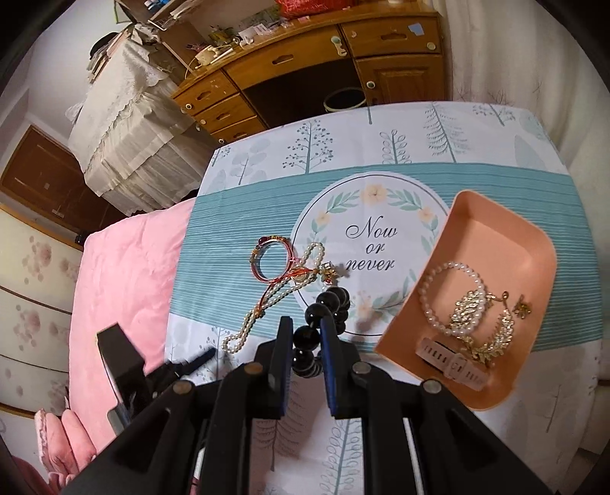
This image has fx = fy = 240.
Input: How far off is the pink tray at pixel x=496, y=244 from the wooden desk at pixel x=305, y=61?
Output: 34.3 inches
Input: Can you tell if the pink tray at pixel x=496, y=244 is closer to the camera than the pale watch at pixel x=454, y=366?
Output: no
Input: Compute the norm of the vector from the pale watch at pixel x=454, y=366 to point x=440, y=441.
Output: 4.8 inches
